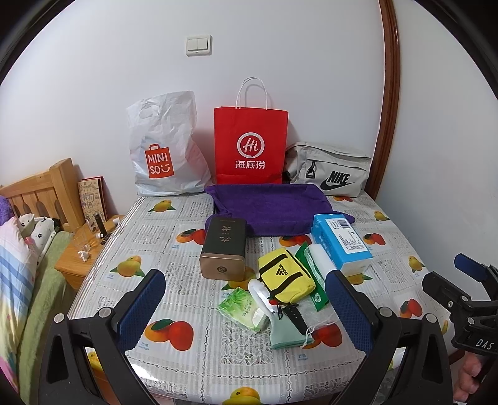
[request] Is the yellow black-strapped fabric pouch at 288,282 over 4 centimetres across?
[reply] Yes
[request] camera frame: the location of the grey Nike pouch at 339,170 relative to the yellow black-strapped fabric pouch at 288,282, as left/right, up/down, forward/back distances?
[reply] 26.8 centimetres to the right / 26.8 centimetres up / 32.3 centimetres forward
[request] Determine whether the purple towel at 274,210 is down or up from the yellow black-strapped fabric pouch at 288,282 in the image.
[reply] Up
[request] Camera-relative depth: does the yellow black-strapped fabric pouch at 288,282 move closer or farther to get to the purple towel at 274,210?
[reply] Farther
